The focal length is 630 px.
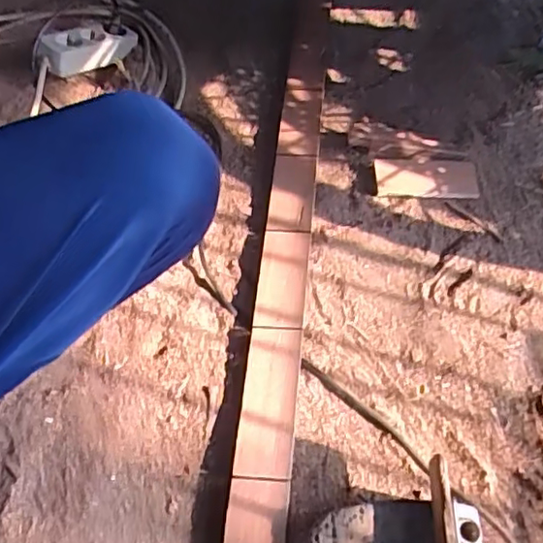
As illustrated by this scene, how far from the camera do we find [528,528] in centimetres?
56.5

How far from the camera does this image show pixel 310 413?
24.67 inches

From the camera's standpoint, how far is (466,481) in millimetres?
587

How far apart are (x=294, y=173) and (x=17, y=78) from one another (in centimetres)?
41.8

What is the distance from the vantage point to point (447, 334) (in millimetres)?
657

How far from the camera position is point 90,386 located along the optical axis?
2.095ft

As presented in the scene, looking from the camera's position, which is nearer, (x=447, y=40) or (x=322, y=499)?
(x=322, y=499)

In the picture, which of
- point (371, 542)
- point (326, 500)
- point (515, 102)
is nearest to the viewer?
point (371, 542)

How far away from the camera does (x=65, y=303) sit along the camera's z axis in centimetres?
36.9

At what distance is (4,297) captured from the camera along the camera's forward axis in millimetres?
361

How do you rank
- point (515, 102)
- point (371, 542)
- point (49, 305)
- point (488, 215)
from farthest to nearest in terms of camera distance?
point (515, 102), point (488, 215), point (371, 542), point (49, 305)

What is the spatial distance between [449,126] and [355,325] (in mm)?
330

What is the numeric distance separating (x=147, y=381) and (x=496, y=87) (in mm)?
617

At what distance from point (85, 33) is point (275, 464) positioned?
2.121 feet

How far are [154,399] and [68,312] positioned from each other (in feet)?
0.908

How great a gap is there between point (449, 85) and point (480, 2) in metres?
0.195

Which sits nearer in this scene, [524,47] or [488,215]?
[488,215]

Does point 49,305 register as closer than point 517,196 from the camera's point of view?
Yes

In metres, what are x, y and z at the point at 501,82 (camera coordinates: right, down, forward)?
(0.322, -0.264, 0.877)

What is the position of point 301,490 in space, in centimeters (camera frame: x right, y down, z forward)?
(2.8, 20.4, 58.6)

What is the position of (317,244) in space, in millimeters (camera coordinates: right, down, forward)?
(54, -31, 730)

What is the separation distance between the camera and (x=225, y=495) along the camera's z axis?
57.8 centimetres

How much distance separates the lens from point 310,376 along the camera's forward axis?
2.122 ft
